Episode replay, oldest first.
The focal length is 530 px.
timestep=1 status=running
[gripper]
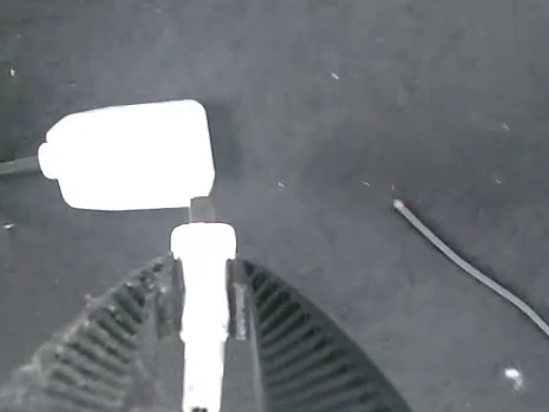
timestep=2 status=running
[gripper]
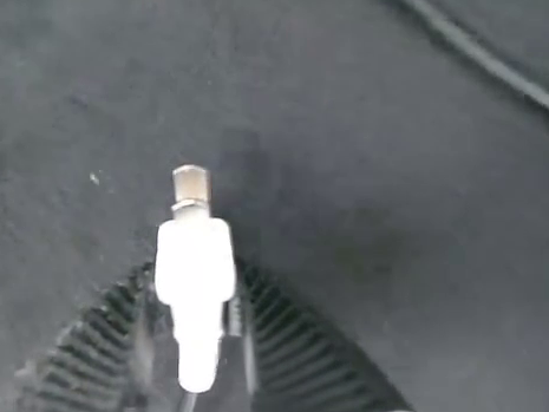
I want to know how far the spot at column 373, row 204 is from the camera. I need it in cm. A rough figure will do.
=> 13
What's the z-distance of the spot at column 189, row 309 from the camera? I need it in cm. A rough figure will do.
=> 12
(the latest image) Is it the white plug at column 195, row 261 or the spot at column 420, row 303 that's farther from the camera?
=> spot at column 420, row 303
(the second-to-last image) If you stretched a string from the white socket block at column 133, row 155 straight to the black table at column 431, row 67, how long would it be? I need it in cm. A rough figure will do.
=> 10
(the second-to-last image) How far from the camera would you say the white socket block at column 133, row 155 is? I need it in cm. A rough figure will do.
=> 17
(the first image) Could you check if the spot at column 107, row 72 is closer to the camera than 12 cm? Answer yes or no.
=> No
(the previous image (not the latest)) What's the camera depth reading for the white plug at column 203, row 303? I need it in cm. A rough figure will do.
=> 12
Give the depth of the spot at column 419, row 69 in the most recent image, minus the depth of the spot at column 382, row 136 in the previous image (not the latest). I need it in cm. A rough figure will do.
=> -7
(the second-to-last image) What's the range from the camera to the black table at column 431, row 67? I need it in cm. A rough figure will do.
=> 17
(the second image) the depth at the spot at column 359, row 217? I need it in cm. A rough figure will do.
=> 13
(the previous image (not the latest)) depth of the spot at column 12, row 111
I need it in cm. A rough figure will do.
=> 17
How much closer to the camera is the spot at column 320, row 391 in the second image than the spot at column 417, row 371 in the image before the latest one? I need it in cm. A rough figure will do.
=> 14
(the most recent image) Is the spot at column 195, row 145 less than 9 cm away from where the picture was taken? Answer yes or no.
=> No
